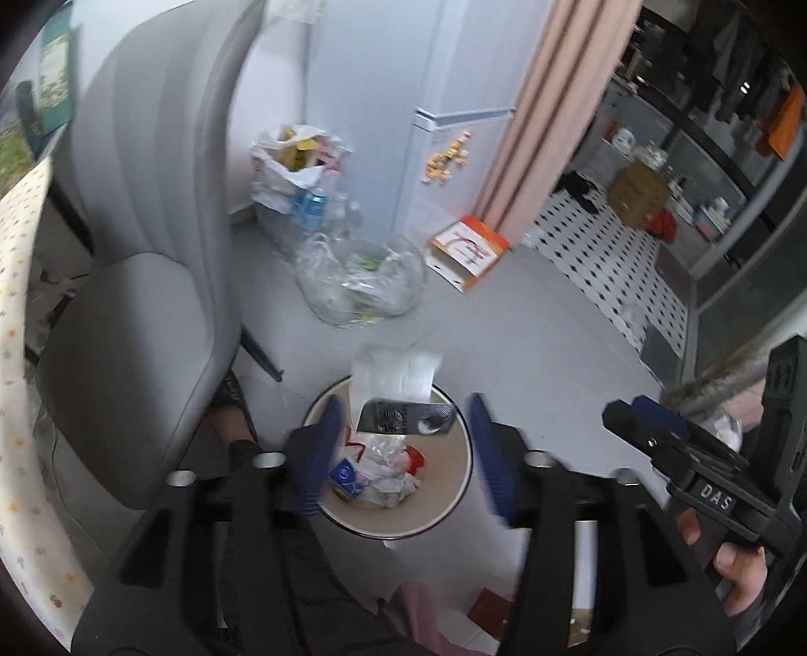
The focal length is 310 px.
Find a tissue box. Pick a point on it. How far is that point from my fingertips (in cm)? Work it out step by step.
Where the fingertips would meet: pixel (402, 404), depth ≈ 13.1 cm
Tissue box: pixel (466, 249), depth ≈ 106.7 cm
Ahead = object depth − fingertip depth = 106.7 − 13.1 = 93.6 cm
Right of the fingertips ≈ 22.6 cm
Down from the fingertips ≈ -29.7 cm
Straight-line distance = √(ahead² + right² + down²) = √(93.6² + 22.6² + (-29.7)²) = 100.8 cm
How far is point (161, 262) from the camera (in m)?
0.45
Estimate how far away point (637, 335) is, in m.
1.18
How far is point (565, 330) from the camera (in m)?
1.11
